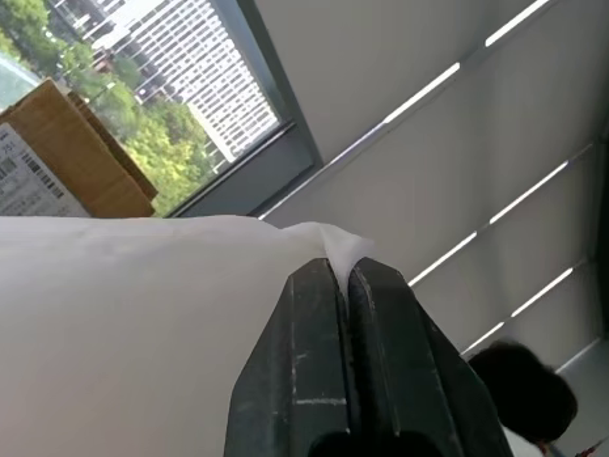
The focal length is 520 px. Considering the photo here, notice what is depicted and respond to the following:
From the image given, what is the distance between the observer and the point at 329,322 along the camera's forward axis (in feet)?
0.25

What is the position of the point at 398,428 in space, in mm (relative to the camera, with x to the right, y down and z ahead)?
(11, 23, 59)

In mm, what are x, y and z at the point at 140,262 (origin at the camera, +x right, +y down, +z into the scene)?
(-35, 7, 110)

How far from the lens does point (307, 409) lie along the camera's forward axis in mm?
61

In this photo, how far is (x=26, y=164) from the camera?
435 mm

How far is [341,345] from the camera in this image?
72 millimetres

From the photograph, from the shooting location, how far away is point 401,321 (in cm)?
7.4

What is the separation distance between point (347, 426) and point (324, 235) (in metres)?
0.05

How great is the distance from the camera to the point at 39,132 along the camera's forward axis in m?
0.43

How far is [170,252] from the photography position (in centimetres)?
11.3

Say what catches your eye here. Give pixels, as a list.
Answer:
- white fabric (66, 356)

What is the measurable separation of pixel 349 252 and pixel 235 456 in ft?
0.15

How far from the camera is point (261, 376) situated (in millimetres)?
68
